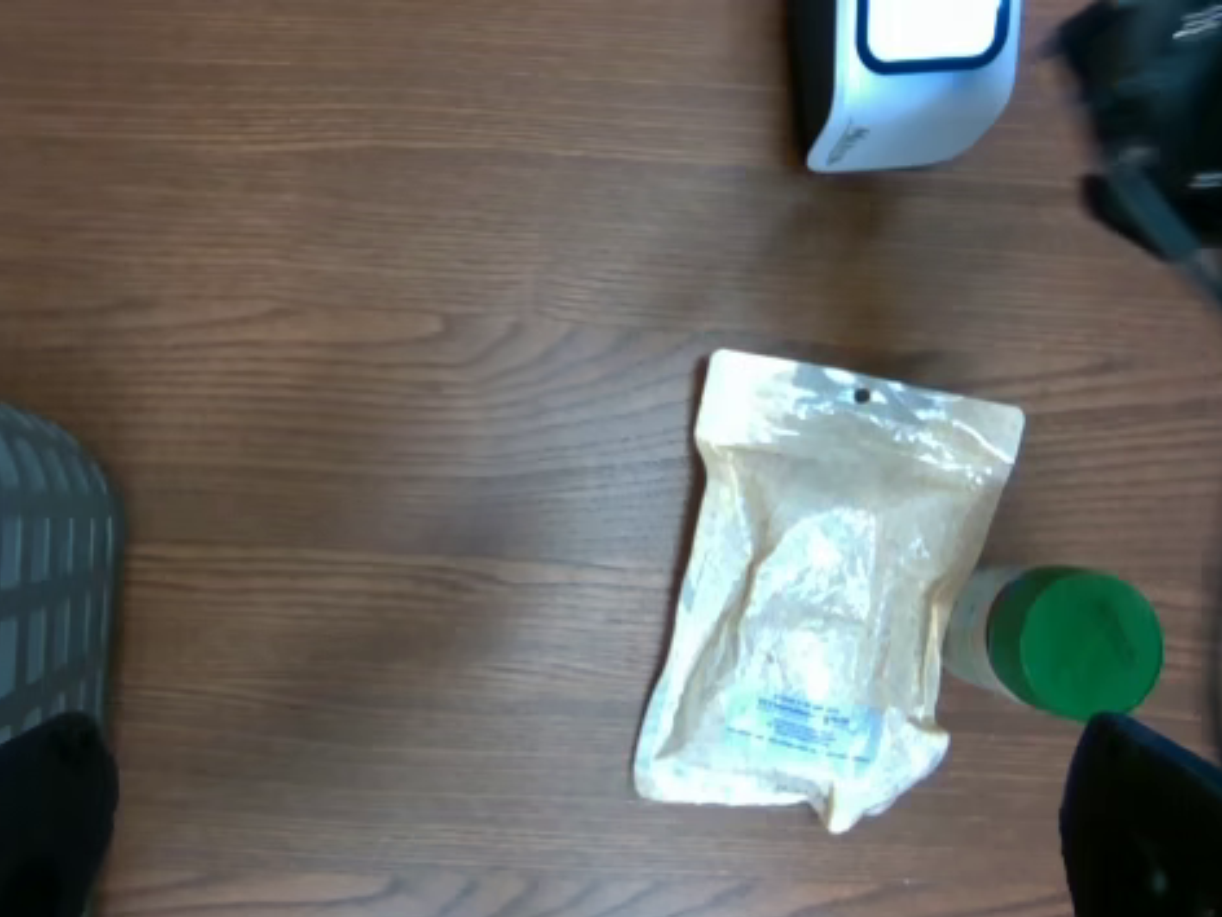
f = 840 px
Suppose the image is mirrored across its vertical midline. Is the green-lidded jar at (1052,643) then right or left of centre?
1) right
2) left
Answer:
2
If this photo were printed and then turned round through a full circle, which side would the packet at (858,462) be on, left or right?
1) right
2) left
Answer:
1
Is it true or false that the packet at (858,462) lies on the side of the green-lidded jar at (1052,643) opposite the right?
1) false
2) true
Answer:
2
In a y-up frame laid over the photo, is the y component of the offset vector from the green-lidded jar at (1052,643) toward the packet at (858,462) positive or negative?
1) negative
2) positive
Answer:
2
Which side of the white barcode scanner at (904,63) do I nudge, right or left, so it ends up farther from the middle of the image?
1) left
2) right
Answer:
1
